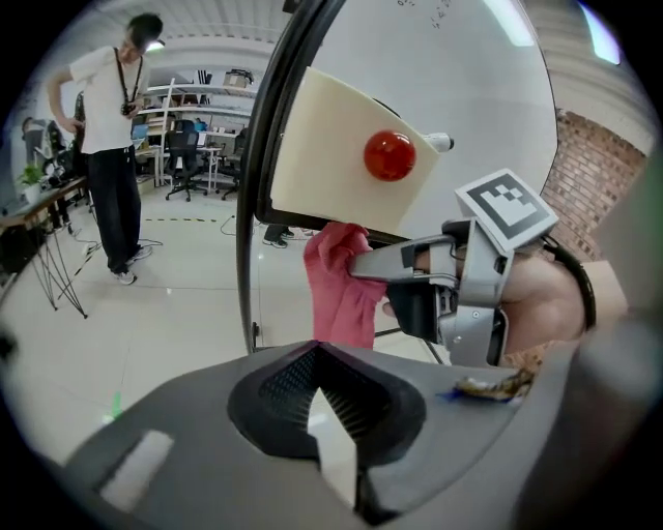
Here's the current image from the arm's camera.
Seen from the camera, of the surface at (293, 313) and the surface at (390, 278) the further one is the surface at (293, 313).
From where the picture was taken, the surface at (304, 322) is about 37.2 inches away.
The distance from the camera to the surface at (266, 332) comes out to 32.7 inches.
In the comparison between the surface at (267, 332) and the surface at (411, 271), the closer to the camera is the surface at (411, 271).
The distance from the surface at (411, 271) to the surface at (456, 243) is 1.5 inches.
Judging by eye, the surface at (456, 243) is 3.8 inches from the camera.
